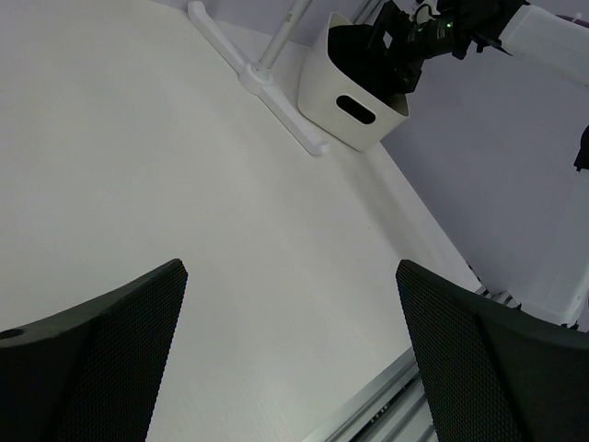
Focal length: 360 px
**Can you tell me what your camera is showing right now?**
A mostly empty white tabletop with a white bin and the base of a white stand at the far side, a black and white robot arm reaching to the bin, and two dark gripper fingers in the foreground.

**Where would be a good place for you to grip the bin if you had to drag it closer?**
By its oval handle hole

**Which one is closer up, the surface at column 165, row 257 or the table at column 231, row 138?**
The surface at column 165, row 257, by the look of it.

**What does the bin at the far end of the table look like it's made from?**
It looks like it's made of smooth plastic.

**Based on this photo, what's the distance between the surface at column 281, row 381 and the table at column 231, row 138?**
About 0.343 meters, straight-line.

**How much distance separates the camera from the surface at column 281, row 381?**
Roughly 0.366 meters.

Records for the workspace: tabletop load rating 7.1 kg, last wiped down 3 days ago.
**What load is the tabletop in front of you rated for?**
7.1 kg

